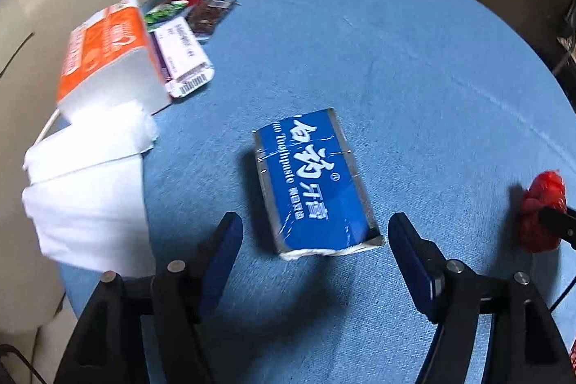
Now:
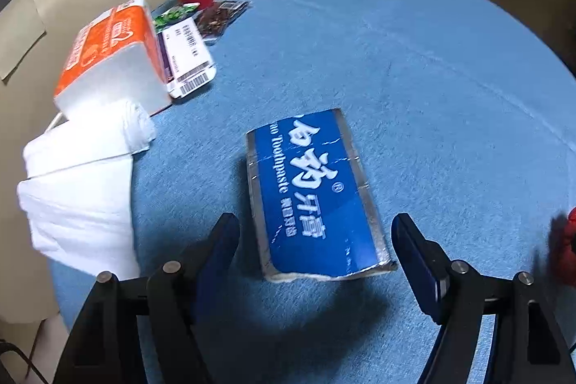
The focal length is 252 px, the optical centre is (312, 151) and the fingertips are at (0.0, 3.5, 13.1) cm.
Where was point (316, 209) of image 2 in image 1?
[319, 195]
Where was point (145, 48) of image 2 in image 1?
[148, 52]
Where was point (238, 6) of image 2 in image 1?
[227, 5]
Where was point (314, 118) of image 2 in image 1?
[311, 117]
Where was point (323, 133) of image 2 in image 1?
[320, 130]
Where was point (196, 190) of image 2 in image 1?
[203, 184]
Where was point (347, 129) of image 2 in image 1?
[340, 127]
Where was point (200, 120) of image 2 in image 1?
[200, 119]
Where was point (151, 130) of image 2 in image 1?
[154, 130]
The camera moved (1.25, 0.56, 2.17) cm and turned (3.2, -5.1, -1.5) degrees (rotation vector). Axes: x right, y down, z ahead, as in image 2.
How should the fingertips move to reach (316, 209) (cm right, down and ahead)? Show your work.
Match in image 1: (319, 195)
Lens distortion: small
With the camera's turn undone = (319, 195) rotated by (-3.2, 5.1, 1.5) degrees = (340, 210)
Disparity in x = 340 - 316 = 24 px
Pixels from centre = 340 - 312 = 28 px
Depth = (focal length × move right - pixels from centre × move ahead) / disparity = (252 × 1.25 - 28 × 2.17) / 24 = (315 - 60.76) / 24 = 254.24 / 24 = 10.6 cm
Right of the camera = (x - centre x) × depth / focal length = (316 - 312) × 10.6 / 252 = 0.2 cm
Down from the camera = (y - centre y) × depth / focal length = (209 - 151) × 10.6 / 252 = 2.4 cm
From the fingertips = (right, down, depth) - fingertips = (0.2, 2.4, 10.6) - (0.0, 3.5, 13.1) = (0.2, -1.1, -2.5) cm
Between the fingers? maybe
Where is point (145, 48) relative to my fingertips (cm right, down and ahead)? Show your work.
Match in image 1: (148, 52)
Lens distortion: too large to triangulate
Depth ≈ 13.6 cm
Right of the camera ≈ -11.7 cm
Down from the camera ≈ -7.2 cm
From the fingertips = (right, down, depth) - fingertips = (-11.7, -7.2, 13.6) - (0.0, 3.5, 13.1) = (-11.7, -10.7, 0.5) cm
Between the fingers? no
